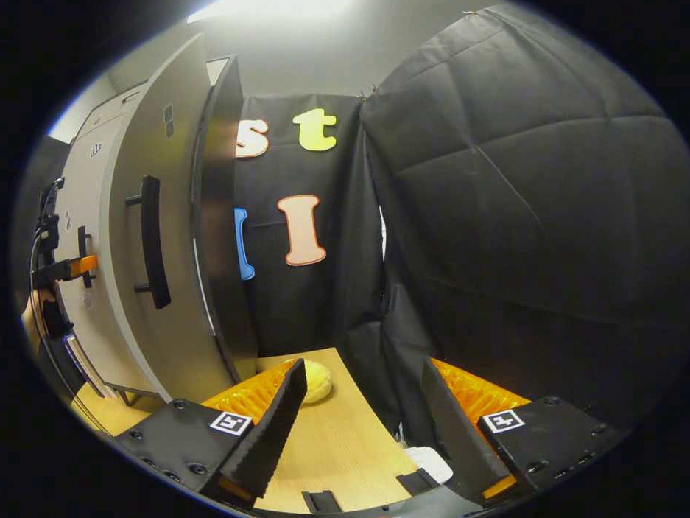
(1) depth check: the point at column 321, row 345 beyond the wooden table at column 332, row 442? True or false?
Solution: True.
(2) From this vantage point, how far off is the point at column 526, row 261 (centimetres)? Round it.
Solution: The depth of the point at column 526, row 261 is 33 cm.
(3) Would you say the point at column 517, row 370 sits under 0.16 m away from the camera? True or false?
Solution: False.
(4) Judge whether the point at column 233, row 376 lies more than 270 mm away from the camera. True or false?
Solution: True.
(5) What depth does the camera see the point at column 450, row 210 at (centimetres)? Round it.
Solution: The range from the camera to the point at column 450, row 210 is 52 cm.
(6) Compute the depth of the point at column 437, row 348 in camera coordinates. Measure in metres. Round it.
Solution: The point at column 437, row 348 sits 0.73 m from the camera.
